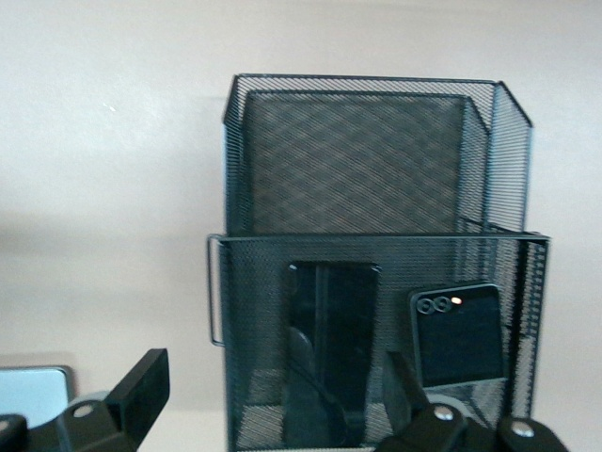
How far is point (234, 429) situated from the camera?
30.8 cm

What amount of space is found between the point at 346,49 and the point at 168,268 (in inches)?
12.32

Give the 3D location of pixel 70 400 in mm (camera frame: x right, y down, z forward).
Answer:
(-278, 206, 429)

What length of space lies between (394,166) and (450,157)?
0.064 meters

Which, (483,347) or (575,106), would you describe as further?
(575,106)

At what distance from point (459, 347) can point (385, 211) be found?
0.173 m

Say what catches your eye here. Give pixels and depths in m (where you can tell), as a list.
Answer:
- squarish black folded phone (458, 334): 0.288 m
- black mesh basket (376, 152)
- long slim black phone (329, 354): 0.295 m

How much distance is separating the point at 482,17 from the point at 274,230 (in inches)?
12.75

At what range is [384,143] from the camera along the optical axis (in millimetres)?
404

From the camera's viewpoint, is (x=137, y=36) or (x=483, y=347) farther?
(x=137, y=36)

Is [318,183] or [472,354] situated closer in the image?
[472,354]

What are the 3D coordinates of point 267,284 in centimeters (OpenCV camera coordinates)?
(-2.8, 4.6, 29.1)

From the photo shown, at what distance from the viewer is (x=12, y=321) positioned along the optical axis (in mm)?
417

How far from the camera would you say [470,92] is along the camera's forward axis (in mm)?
401

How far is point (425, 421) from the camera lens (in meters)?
0.102

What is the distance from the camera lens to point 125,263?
16.27 inches

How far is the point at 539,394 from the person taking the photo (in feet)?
1.496

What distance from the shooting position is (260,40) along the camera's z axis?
38.5cm
